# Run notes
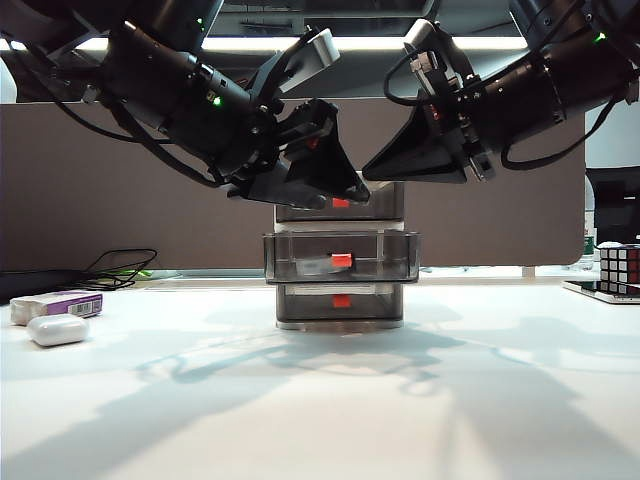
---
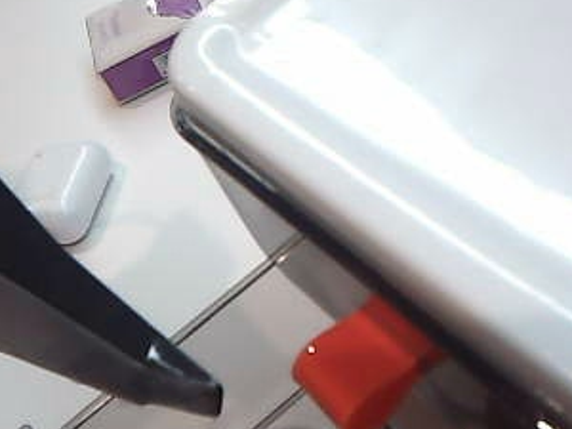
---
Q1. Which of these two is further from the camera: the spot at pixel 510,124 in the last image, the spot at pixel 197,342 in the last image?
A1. The spot at pixel 197,342 in the last image.

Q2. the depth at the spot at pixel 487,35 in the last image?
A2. 0.134 m.

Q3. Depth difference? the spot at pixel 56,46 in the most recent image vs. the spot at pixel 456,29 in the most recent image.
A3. 0.377 m.

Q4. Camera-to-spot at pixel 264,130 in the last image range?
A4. 0.138 m.

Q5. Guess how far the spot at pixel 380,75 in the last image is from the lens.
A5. 0.137 m.

